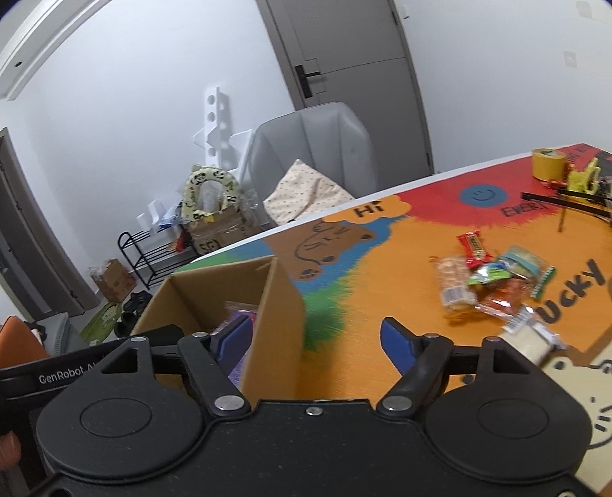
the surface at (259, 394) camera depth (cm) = 18
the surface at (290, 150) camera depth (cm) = 104
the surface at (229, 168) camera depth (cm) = 178
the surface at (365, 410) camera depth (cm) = 6
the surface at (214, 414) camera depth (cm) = 5
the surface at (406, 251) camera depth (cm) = 39
